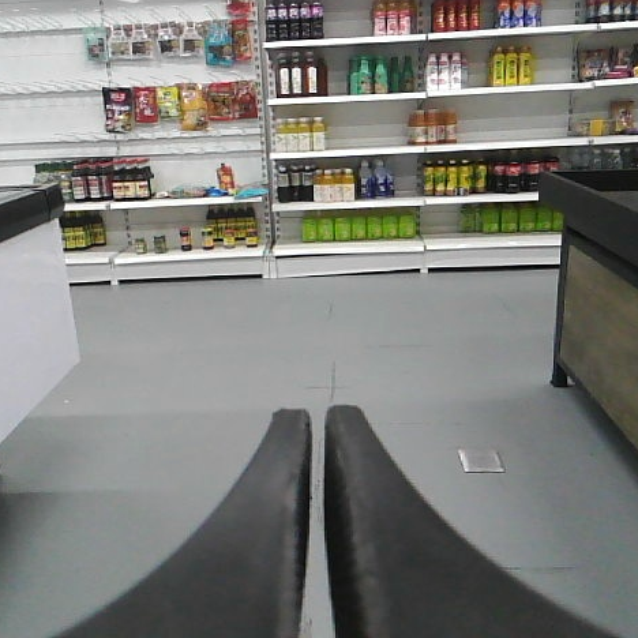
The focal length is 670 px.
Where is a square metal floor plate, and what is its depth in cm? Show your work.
Position in the image: (475, 460)
Edge pixels: (461, 460), (502, 460)
Size in pixels = 502 − 461 = 41 px
Real size ≈ 11.4 cm
Distance = focal length × real size ÷ size in pixels = 670 × 11.4 ÷ 41 = 186.3 cm
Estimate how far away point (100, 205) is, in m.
3.890
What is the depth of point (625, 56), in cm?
376.6
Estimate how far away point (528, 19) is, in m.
3.630
